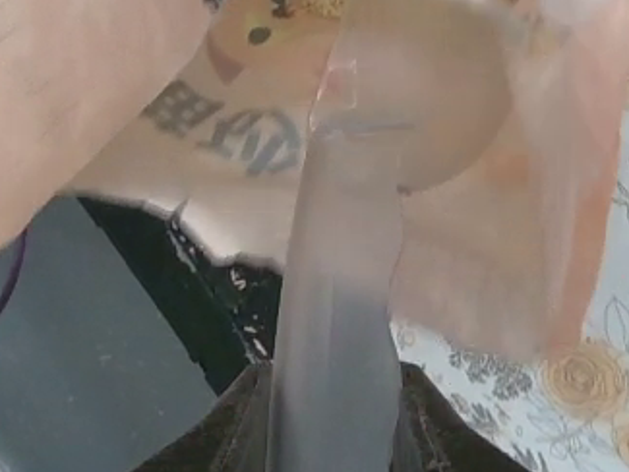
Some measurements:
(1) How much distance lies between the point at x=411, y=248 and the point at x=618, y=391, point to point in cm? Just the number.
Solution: 21.8
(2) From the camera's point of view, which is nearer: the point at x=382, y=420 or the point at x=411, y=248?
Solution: point at x=382, y=420
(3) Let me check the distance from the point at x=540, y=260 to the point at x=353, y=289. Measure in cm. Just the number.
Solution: 4.7
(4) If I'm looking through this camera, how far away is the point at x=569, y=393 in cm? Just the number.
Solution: 34.2
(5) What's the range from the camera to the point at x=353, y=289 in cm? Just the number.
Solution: 14.2
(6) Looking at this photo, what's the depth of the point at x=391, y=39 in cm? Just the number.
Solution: 17.7
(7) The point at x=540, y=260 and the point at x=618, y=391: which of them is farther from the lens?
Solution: point at x=618, y=391
